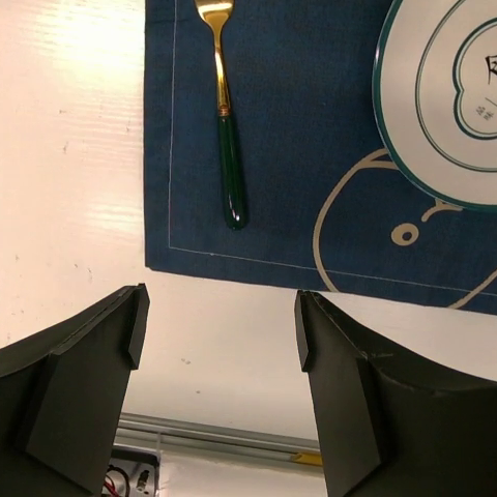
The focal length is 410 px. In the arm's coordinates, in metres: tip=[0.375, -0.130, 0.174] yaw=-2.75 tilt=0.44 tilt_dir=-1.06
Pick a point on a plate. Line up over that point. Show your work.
Plate: pixel (470, 71)
Going straight down, the gripper lands at: (240, 182)
Offset right in the picture ≈ 0.141 m
Offset up in the picture ≈ 0.075 m
Picture right, in the arm's axes = (cos(yaw), sin(yaw)) = (cos(-2.75), sin(-2.75)) = (-0.924, -0.382)
Picture up, in the arm's axes = (-sin(yaw), cos(yaw)) = (0.382, -0.924)
Move = offset right · picture right + offset up · picture up = 0.141 · (-0.924, -0.382) + 0.075 · (0.382, -0.924) = (-0.102, -0.123) m
Target = tip + move = (0.375, -0.130) + (-0.102, -0.123) = (0.273, -0.253) m
Distance to move = √((-0.102)² + (-0.123)²) = 0.160 m
Lined up to begin with (within 0.02 m)? 0.160 ≥ 0.02, so no
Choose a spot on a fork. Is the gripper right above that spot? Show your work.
Fork: pixel (236, 211)
Going straight down, the gripper lands at: (240, 182)
Offset right in the picture ≈ -0.002 m
Offset up in the picture ≈ -0.022 m
Picture right, in the arm's axes = (cos(yaw), sin(yaw)) = (cos(-2.75), sin(-2.75)) = (-0.924, -0.382)
Picture up, in the arm's axes = (-sin(yaw), cos(yaw)) = (0.382, -0.924)
Move = offset right · picture right + offset up · picture up = -0.002 · (-0.924, -0.382) + (-0.022) · (0.382, -0.924) = (-0.007, 0.021) m
Target = tip + move = (0.375, -0.130) + (-0.007, 0.021) = (0.368, -0.109) m
Distance to move = √((-0.007)² + 0.021²) = 0.022 m
Lined up (within 0.02 m)? 0.022 ≥ 0.02, so no
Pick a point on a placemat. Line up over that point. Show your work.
Placemat: pixel (340, 223)
Going straight down, the gripper lands at: (240, 182)
Offset right in the picture ≈ 0.075 m
Offset up in the picture ≈ -0.030 m
Picture right, in the arm's axes = (cos(yaw), sin(yaw)) = (cos(-2.75), sin(-2.75)) = (-0.924, -0.382)
Picture up, in the arm's axes = (-sin(yaw), cos(yaw)) = (0.382, -0.924)
Move = offset right · picture right + offset up · picture up = 0.075 · (-0.924, -0.382) + (-0.030) · (0.382, -0.924) = (-0.081, -0.001) m
Target = tip + move = (0.375, -0.130) + (-0.081, -0.001) = (0.294, -0.131) m
Distance to move = √((-0.081)² + (-0.001)²) = 0.081 m
Lined up to begin with (within 0.02 m)? 0.081 ≥ 0.02, so no
